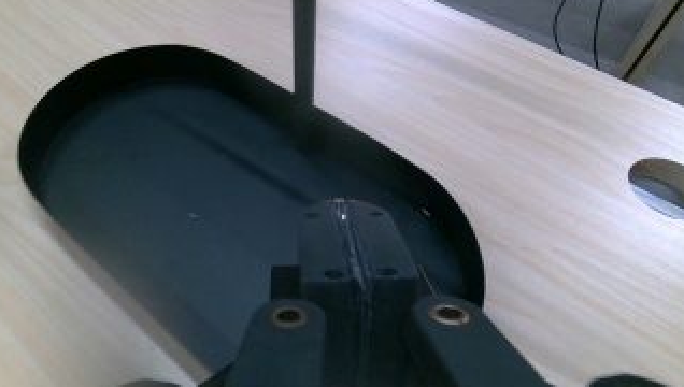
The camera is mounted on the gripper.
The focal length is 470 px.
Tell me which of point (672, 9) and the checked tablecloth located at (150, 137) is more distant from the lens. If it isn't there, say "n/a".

n/a

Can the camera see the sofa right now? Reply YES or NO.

NO

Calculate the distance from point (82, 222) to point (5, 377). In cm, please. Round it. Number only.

9

